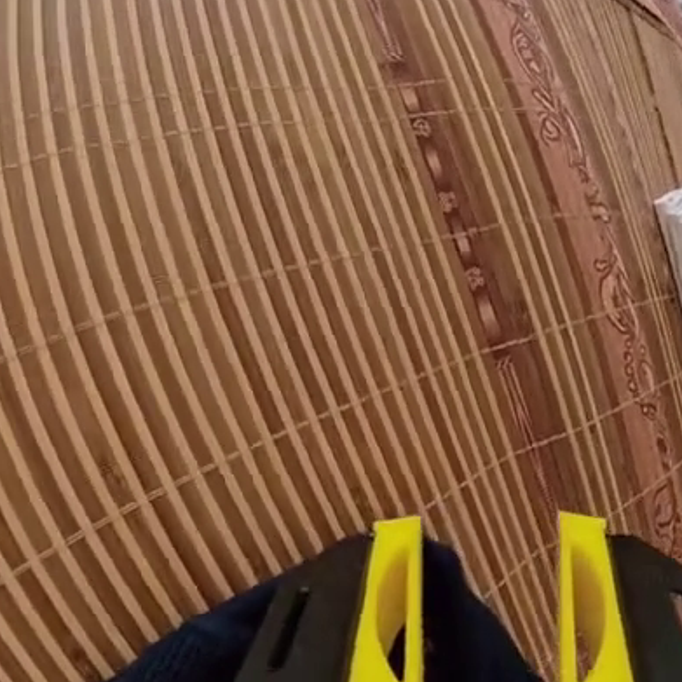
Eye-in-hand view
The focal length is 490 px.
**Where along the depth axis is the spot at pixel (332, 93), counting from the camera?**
About 31.7 centimetres

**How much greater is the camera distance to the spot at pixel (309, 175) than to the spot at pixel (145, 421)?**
About 7.5 centimetres

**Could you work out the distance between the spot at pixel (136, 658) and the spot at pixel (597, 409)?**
About 35.0 centimetres

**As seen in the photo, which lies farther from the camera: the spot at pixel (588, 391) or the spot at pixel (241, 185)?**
The spot at pixel (588, 391)

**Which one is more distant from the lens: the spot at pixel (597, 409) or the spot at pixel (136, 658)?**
The spot at pixel (597, 409)

